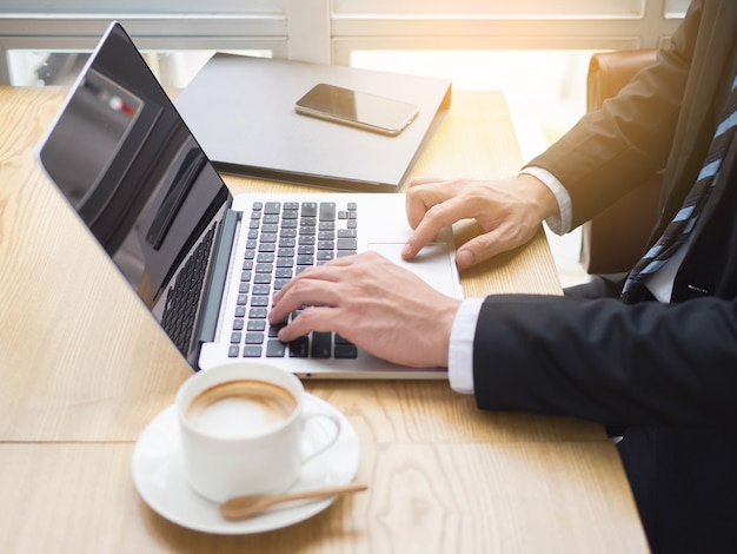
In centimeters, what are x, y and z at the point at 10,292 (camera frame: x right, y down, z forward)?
(-39, 2, 95)

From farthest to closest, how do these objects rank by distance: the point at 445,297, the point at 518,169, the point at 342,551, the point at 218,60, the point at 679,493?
the point at 218,60
the point at 518,169
the point at 679,493
the point at 445,297
the point at 342,551

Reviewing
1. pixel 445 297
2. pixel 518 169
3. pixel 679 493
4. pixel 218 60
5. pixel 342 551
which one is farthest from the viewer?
pixel 218 60

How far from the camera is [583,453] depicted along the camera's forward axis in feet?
2.40

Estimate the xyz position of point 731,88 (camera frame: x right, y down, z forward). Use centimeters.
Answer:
(42, -22, 101)

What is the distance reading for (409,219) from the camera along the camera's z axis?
3.43 ft

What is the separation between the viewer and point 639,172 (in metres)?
1.19

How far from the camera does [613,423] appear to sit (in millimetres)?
757

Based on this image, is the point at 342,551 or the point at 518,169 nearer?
the point at 342,551

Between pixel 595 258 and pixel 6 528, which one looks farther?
pixel 595 258

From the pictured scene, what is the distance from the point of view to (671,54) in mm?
1212

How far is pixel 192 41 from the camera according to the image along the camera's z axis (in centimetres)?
164

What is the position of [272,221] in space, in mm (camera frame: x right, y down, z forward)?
(-116, -68, 1054)

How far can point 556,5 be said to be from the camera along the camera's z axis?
162 cm

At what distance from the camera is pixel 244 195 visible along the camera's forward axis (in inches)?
43.6

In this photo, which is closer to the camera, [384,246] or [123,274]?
[123,274]

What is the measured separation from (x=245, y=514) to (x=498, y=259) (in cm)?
49

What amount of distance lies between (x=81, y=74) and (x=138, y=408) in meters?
0.31

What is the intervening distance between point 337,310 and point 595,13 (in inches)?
42.1

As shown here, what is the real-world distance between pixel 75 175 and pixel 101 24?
39.6 inches

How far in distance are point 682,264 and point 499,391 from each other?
15.0 inches

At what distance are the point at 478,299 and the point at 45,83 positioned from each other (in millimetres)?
1217

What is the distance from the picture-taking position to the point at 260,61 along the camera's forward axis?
1468 millimetres
